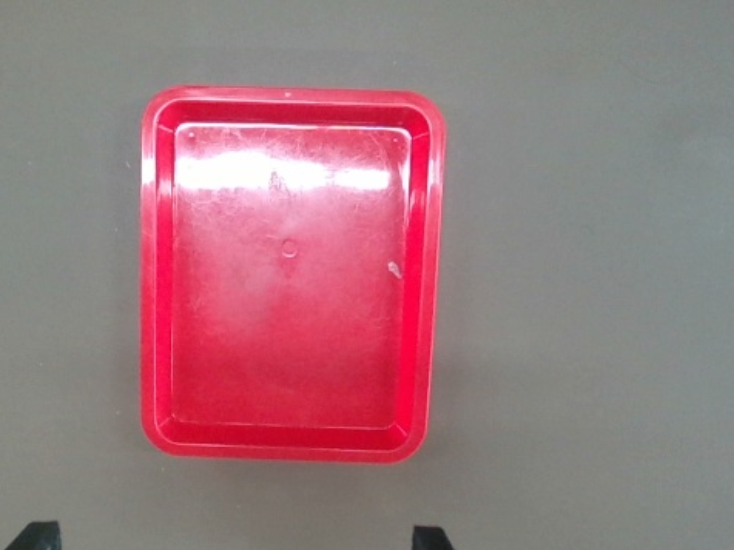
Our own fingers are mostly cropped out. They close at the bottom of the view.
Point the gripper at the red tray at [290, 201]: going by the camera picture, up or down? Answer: up
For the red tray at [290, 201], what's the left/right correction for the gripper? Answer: right: 0.022 m
